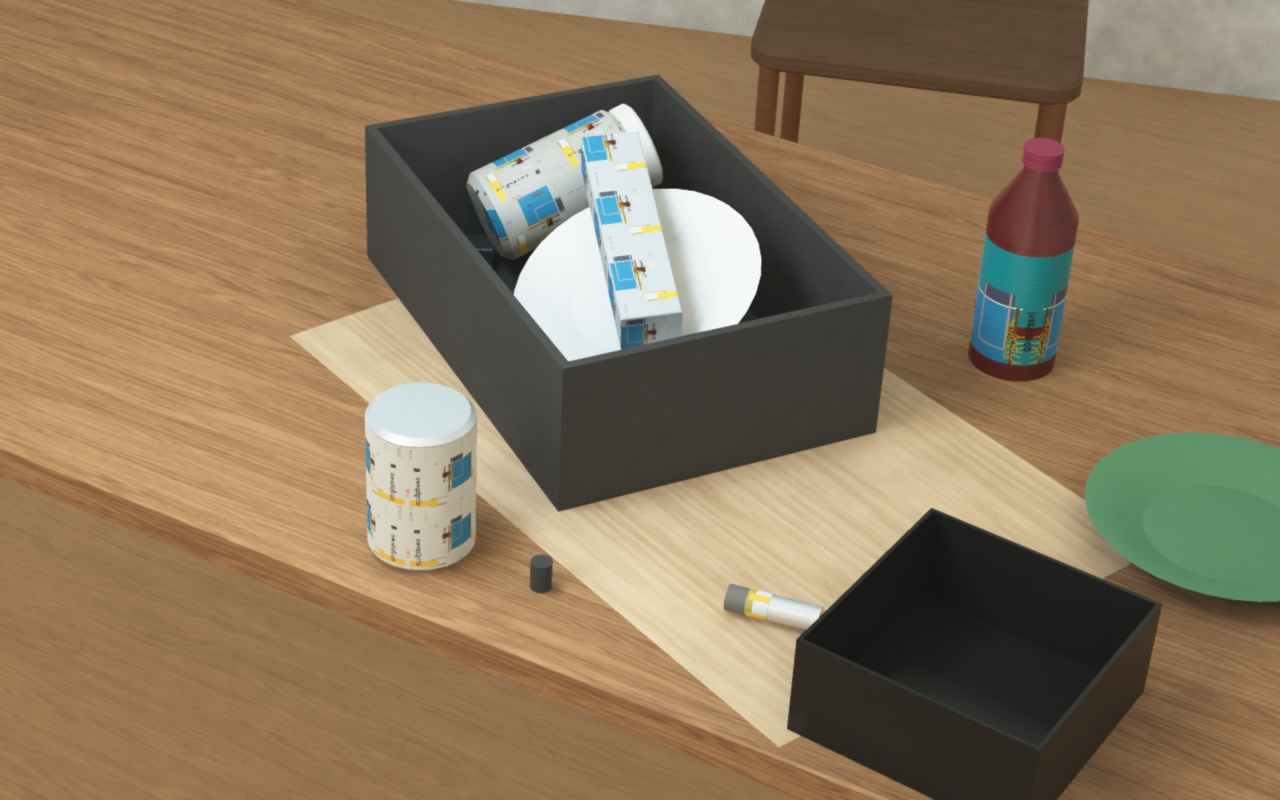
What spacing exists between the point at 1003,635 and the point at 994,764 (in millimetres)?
185

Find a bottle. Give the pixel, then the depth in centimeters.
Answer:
[1025, 269], 180.5 centimeters

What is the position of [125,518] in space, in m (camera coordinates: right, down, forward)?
(-0.363, 0.084, 1.695)

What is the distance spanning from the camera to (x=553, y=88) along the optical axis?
2242 mm

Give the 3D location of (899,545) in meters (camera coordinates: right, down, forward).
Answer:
(0.168, 0.094, 1.558)

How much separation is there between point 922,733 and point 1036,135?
226.3 centimetres

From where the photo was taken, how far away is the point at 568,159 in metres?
1.89

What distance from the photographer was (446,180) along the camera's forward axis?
1957mm

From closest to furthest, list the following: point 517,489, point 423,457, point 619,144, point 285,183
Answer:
point 423,457 → point 517,489 → point 619,144 → point 285,183

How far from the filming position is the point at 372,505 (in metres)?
1.61

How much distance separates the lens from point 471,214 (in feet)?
6.52

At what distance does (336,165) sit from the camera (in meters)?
2.10

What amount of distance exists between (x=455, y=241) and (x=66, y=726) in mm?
1159

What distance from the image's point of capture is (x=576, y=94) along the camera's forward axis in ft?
6.46

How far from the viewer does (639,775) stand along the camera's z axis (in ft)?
8.76

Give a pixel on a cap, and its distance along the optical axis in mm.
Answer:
(541, 573), 1605 mm

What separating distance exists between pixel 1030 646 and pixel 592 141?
528 millimetres

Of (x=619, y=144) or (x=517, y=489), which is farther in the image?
(x=619, y=144)

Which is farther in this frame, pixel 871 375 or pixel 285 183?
pixel 285 183
